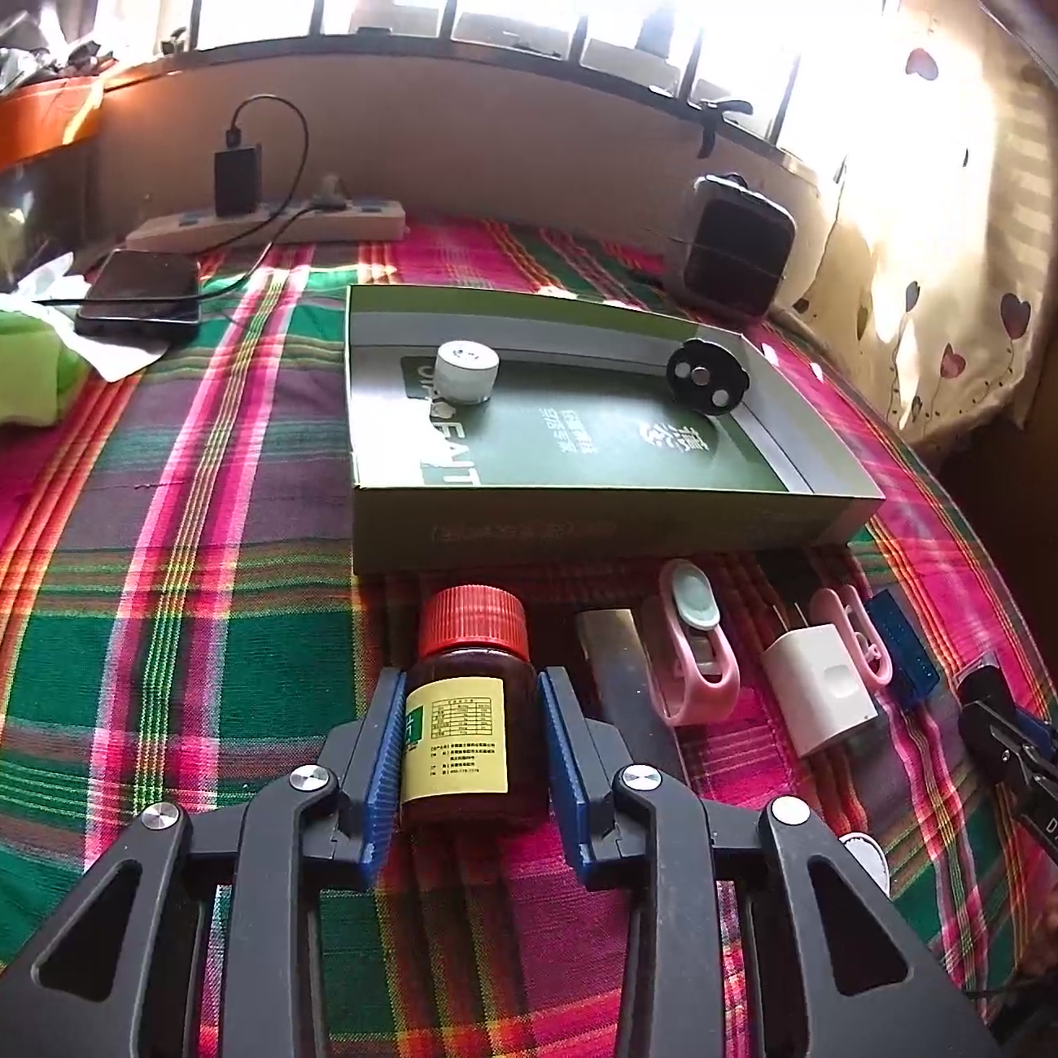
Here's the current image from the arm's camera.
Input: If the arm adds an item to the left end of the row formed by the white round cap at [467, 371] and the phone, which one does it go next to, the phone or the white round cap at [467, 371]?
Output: the phone
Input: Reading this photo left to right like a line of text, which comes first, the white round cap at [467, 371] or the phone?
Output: the phone
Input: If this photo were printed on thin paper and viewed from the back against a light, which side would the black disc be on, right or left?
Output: left
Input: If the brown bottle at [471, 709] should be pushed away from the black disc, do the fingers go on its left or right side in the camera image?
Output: right
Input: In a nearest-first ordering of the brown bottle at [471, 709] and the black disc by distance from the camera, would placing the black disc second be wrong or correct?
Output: correct
